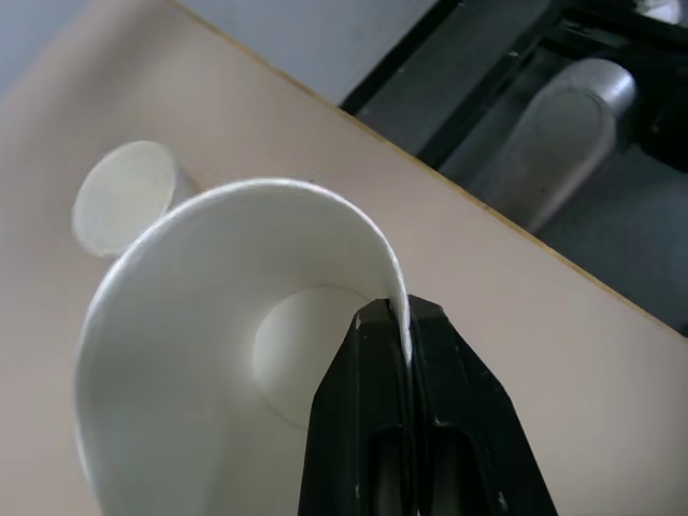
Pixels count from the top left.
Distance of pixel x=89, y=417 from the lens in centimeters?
8.0 centimeters.

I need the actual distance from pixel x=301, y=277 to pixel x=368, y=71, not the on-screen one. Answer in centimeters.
90.0 centimeters.

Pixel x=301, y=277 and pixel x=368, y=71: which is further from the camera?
Pixel x=368, y=71.

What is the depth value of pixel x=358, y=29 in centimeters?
86.0 centimeters.

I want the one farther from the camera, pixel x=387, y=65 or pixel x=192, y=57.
Pixel x=387, y=65.

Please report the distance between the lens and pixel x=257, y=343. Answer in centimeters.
14.8 centimeters.

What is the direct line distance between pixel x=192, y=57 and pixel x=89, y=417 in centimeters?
37.4 centimeters.

